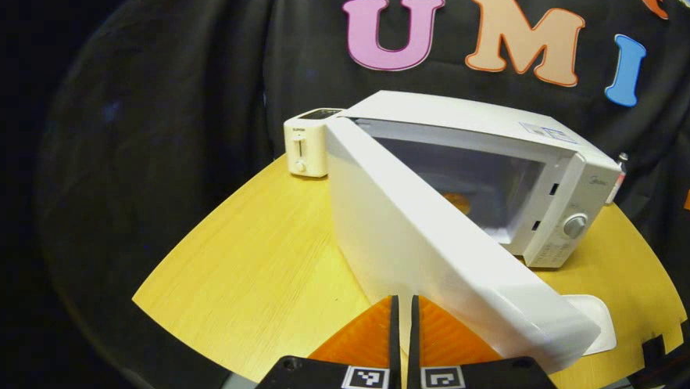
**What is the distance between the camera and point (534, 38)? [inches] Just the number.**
16.1

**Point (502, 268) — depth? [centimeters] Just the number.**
10.2

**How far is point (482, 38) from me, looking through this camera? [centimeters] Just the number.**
48.7

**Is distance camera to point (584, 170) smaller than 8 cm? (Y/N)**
N

